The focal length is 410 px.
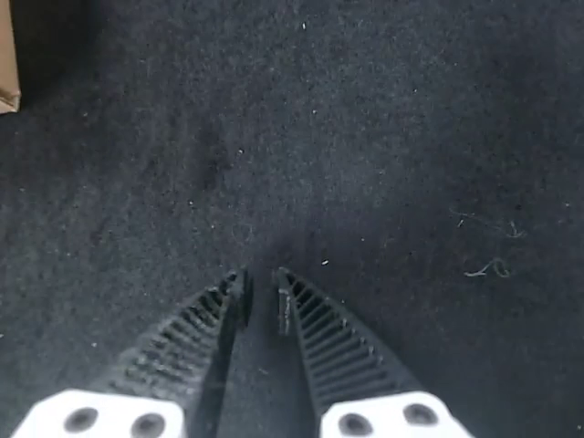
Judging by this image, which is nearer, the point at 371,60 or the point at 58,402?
the point at 58,402

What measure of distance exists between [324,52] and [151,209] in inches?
3.27

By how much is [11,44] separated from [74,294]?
0.086 m

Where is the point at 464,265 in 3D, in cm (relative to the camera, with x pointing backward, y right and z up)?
(-13.8, 5.5, -1.5)

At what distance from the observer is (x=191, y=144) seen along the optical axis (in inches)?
5.72

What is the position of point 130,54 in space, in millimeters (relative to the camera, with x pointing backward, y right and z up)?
(-148, -60, 59)

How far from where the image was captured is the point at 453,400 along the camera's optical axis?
133 millimetres

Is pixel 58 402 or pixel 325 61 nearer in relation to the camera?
pixel 58 402

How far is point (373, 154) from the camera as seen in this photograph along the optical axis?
143mm

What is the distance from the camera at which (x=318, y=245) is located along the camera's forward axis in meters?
0.137

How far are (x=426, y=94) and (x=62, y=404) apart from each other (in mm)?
139

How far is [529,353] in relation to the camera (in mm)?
139

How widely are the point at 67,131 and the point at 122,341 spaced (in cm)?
7.5

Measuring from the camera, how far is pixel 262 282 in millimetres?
135

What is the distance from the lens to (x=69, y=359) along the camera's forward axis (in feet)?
0.430

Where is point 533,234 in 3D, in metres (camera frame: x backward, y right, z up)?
(-0.144, 0.081, -0.005)

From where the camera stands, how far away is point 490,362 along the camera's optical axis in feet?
0.439

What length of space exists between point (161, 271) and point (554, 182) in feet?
0.455

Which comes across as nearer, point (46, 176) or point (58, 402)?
point (58, 402)

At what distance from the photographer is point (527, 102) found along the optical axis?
0.148 meters

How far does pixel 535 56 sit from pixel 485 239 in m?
0.070
